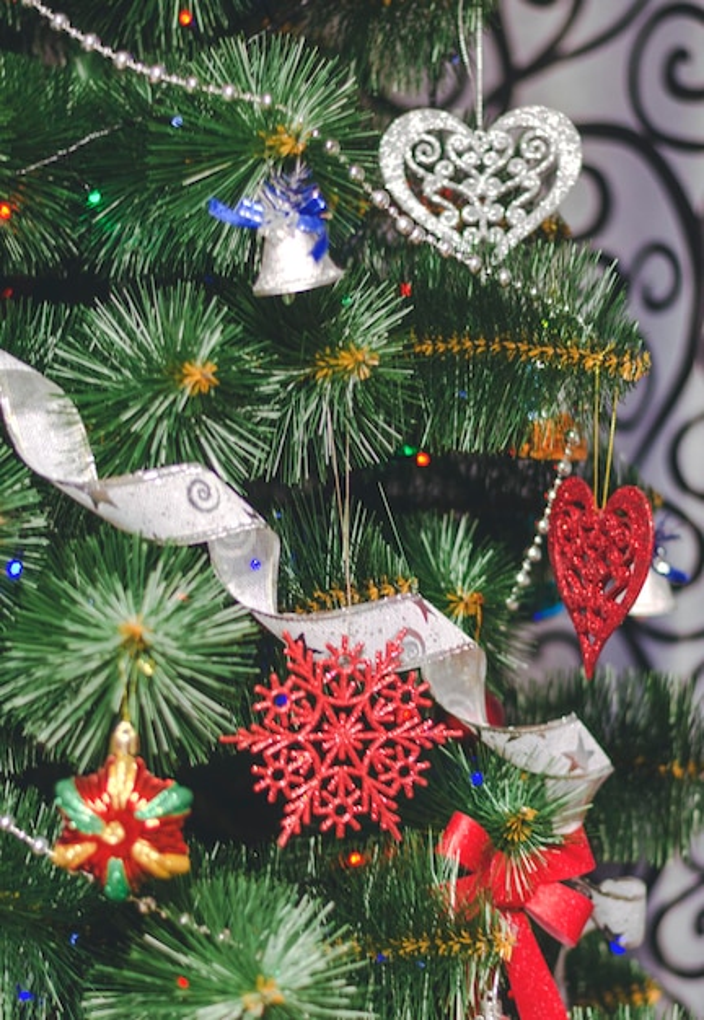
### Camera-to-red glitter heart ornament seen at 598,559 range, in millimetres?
approx. 818 millimetres

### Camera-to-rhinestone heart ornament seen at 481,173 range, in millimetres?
approx. 812 millimetres

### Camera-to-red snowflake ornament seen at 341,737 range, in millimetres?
approx. 715 millimetres

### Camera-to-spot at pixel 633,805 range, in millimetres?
approx. 938 millimetres

